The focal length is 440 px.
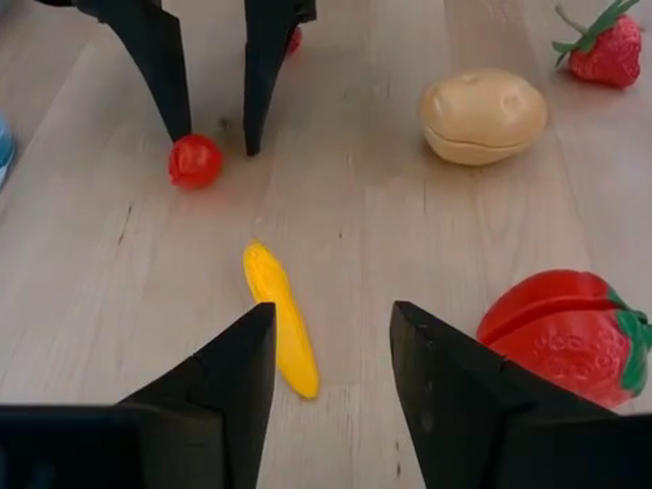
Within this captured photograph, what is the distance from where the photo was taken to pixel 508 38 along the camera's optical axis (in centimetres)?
26.8

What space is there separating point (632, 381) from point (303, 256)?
0.12 meters

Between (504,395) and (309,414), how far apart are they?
0.325 feet

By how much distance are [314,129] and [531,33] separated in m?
0.15

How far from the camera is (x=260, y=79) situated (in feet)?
0.64

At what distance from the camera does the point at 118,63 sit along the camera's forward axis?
0.27m

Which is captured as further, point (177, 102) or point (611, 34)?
point (611, 34)

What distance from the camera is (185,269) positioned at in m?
0.18

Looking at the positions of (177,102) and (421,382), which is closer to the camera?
(421,382)

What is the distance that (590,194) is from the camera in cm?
20.3

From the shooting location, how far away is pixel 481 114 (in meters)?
0.19

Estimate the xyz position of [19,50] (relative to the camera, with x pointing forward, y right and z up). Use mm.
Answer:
(277, -203, 129)

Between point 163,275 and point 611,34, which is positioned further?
point 611,34

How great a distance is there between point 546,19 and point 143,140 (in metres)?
0.25

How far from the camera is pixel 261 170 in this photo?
0.21 metres

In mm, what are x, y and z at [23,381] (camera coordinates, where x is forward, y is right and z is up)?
(156, -114, -51)

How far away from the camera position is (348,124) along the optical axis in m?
0.23

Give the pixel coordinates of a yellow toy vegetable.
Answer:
(280,322)
